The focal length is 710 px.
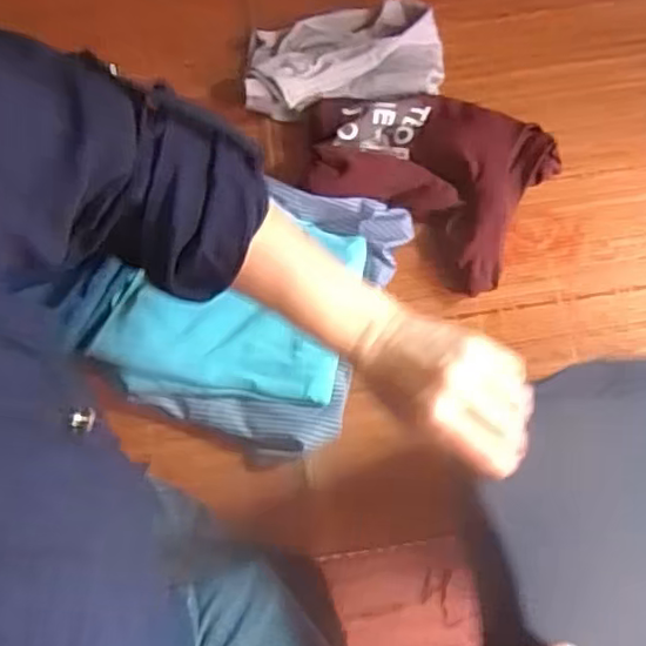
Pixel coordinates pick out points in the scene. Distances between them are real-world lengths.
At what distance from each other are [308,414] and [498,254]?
23.0 cm

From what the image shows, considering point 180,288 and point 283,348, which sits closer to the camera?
point 180,288

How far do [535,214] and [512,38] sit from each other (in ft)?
0.757

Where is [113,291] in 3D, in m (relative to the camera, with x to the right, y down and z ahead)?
(-0.188, -0.025, 0.698)

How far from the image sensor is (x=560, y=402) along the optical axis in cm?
50.6

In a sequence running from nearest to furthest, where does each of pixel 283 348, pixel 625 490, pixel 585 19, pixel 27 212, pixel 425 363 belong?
pixel 27 212
pixel 425 363
pixel 625 490
pixel 283 348
pixel 585 19

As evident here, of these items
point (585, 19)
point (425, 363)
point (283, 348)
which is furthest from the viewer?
point (585, 19)

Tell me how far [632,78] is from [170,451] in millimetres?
628

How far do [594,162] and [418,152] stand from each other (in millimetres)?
189

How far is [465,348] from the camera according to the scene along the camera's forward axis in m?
0.432

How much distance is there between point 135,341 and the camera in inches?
26.18

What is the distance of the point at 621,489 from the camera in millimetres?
503

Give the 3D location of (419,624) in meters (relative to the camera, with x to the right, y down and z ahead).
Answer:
(0.084, 0.256, 0.573)

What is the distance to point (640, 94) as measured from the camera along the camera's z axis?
29.71 inches

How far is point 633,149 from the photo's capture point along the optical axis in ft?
2.381

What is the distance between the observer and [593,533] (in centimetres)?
49.1

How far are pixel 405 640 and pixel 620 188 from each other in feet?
1.622

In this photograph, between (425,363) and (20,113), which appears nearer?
(20,113)

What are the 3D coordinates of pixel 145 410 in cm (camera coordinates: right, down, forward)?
(-15.7, 8.4, 67.6)

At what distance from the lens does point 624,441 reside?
512 millimetres

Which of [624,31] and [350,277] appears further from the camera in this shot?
[624,31]

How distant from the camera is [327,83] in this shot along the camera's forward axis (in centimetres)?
75.7

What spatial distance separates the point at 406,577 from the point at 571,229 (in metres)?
0.381
